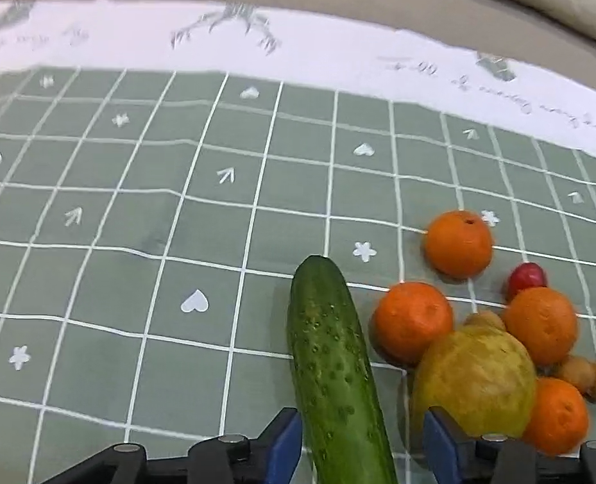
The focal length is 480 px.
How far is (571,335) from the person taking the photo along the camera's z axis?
0.238 metres

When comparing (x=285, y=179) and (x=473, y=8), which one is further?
(x=473, y=8)

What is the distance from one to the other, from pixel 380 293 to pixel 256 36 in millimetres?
306

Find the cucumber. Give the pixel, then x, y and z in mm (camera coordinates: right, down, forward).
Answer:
(342, 393), at (19, 67, 204)

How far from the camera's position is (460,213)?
0.940 ft

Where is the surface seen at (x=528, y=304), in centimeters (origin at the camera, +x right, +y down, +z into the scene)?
(12.9, 3.3, 24.6)

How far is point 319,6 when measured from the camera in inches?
20.11

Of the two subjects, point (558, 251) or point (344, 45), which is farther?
point (344, 45)

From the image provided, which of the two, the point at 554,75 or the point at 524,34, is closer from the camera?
the point at 554,75

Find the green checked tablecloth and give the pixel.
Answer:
(104,236)

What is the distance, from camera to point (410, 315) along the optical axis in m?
0.236

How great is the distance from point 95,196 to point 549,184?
35.7 centimetres

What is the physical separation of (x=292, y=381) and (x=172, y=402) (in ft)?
0.209

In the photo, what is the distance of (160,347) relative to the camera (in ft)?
0.800

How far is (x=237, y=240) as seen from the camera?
0.292m

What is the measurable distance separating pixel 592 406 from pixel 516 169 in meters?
0.209

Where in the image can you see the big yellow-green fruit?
[476,383]

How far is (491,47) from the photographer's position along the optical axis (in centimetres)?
51.6

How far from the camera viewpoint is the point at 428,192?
1.111 feet

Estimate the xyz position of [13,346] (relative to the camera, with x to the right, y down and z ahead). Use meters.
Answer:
(-0.163, 0.052, 0.232)
